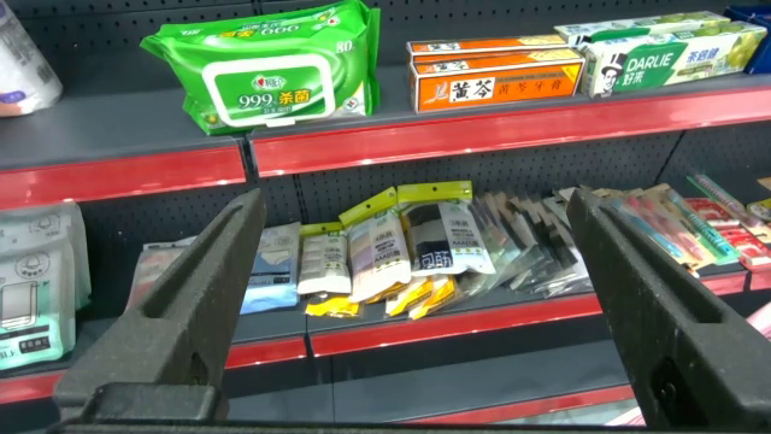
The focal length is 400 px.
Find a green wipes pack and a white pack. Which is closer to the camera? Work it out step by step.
Green wipes pack: at (274, 70), depth ≈ 36.4 cm
White pack: at (30, 84), depth ≈ 46.5 cm
Depths: 36.4 < 46.5
Closer to the camera: green wipes pack
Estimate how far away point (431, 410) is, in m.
0.937
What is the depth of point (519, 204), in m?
0.868
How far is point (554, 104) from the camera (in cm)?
44.0
